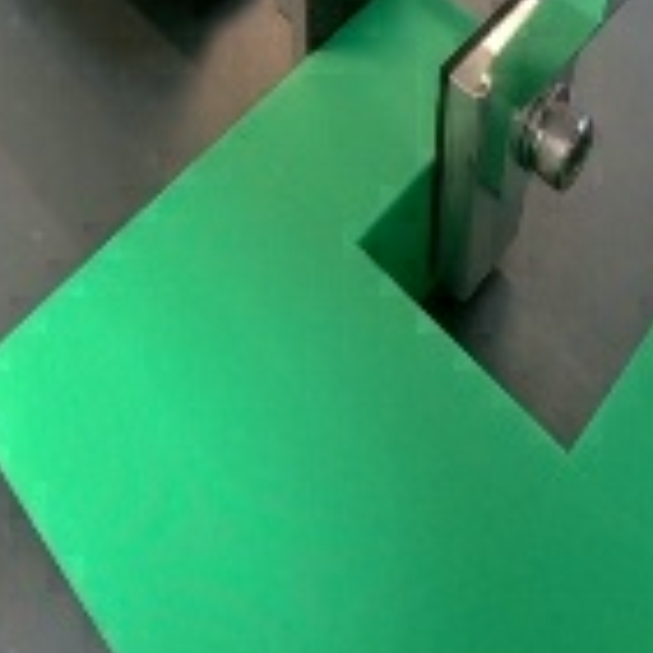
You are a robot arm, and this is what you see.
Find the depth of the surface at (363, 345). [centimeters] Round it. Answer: 11 cm
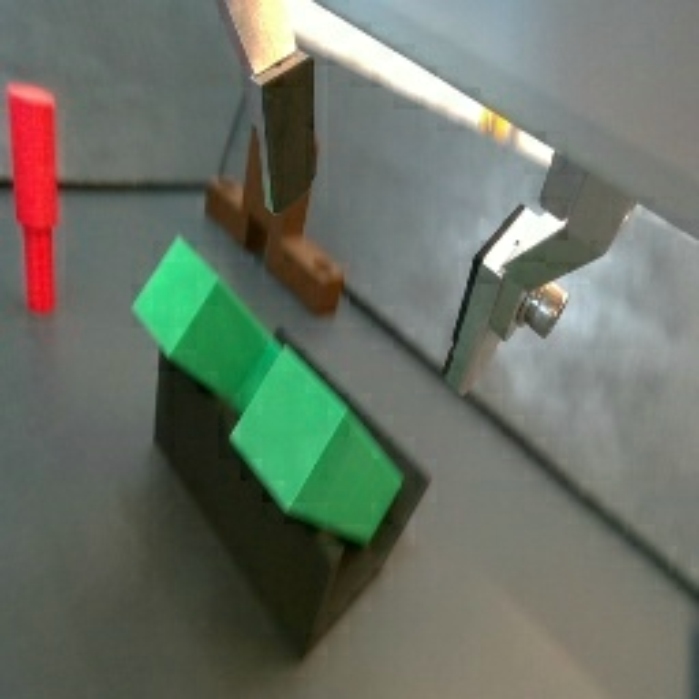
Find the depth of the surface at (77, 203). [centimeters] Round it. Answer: 39 cm
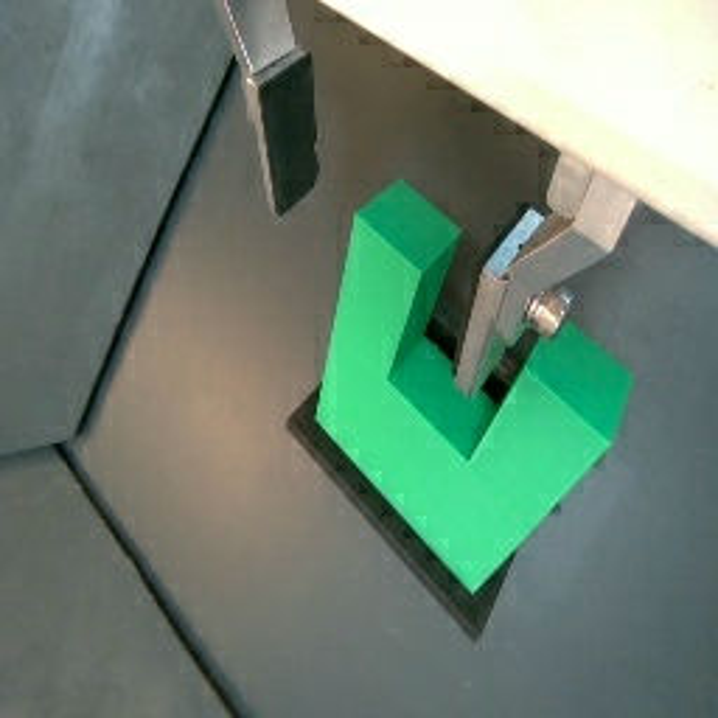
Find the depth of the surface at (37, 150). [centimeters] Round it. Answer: 26 cm
